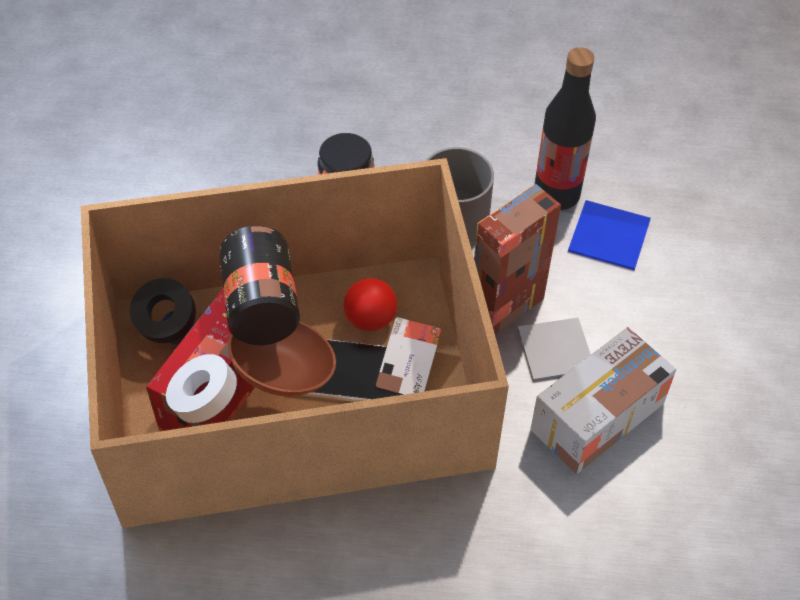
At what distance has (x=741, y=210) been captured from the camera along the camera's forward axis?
1.536 m

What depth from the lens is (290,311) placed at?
4.064 feet

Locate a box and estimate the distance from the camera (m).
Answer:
(516, 254), 1.316 m

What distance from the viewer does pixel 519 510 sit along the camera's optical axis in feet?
4.240

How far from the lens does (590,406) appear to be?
4.207 ft

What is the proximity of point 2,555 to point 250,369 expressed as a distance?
31.7cm

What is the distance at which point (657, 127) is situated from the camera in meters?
1.617

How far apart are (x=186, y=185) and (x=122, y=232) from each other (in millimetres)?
221

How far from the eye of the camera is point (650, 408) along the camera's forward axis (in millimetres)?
1344

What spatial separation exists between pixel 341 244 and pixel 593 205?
331 millimetres

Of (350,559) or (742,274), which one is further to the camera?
(742,274)

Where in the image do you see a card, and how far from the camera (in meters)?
(408, 357), 1.375 meters

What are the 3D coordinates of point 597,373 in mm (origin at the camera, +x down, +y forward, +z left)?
(79, 1306, -211)

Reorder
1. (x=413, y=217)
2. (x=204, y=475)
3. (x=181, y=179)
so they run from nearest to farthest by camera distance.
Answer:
(x=204, y=475) < (x=413, y=217) < (x=181, y=179)

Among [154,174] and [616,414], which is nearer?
[616,414]

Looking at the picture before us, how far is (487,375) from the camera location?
1244 mm

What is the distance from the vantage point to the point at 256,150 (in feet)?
5.204

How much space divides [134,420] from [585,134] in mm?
610

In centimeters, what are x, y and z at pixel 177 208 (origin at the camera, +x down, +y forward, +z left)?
(-9.9, 132.8, 24.2)
